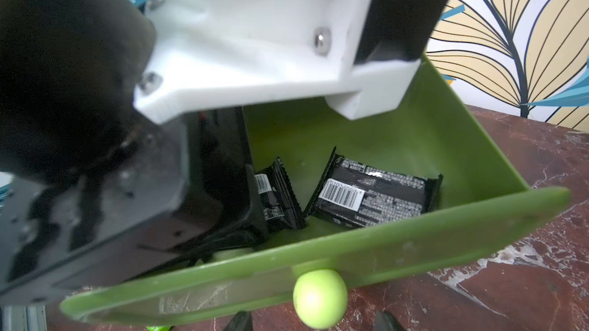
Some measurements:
what move, relative to the hand itself, reaches the green drawer at (447, 222)
A rough figure will do.
Answer:
right: 44 mm, then up: 47 mm, then forward: 1 mm
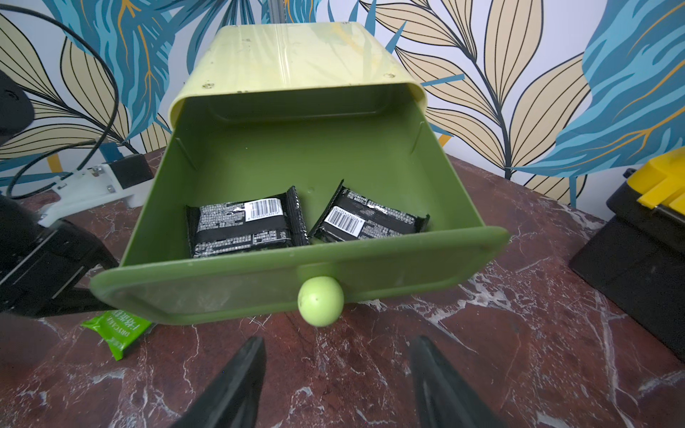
what move, relative to the hand itself, reaches the open drawer at (407, 259)
A rough figure will do.
Answer:
right: 34 mm, then up: 15 mm, then forward: 34 mm
